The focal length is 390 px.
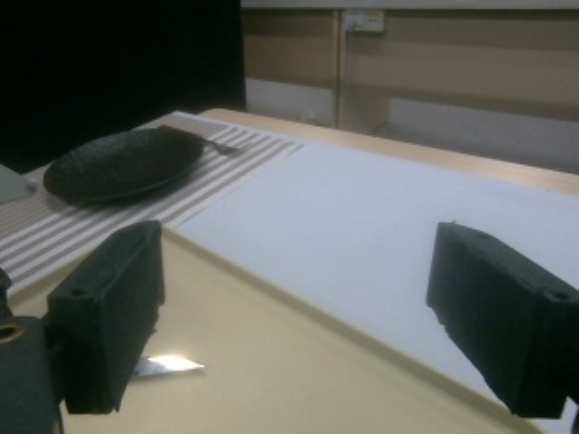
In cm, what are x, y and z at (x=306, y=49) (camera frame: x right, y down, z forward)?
(6.5, -65.9, 155.4)

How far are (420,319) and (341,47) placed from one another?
1385mm

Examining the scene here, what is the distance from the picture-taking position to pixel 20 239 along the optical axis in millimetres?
408

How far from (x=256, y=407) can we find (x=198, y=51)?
1031 mm

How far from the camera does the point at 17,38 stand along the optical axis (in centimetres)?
70.3

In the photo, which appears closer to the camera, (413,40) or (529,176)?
(529,176)

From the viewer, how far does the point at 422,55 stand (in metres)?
1.37

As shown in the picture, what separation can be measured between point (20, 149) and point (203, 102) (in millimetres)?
513

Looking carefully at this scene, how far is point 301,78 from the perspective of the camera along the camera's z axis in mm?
1627

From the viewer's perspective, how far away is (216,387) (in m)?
0.25

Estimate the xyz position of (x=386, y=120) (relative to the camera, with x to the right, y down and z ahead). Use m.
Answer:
(0.370, -0.374, 1.549)

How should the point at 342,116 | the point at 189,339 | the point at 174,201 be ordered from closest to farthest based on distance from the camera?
1. the point at 189,339
2. the point at 174,201
3. the point at 342,116

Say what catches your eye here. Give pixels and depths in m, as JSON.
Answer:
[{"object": "plate", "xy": [122, 163], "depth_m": 0.530}]

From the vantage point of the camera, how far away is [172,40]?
0.99m

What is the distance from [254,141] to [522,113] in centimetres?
109.5

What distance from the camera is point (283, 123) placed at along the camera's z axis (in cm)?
68.0

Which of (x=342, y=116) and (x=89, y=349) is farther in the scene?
(x=342, y=116)

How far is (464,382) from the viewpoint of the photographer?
244 mm
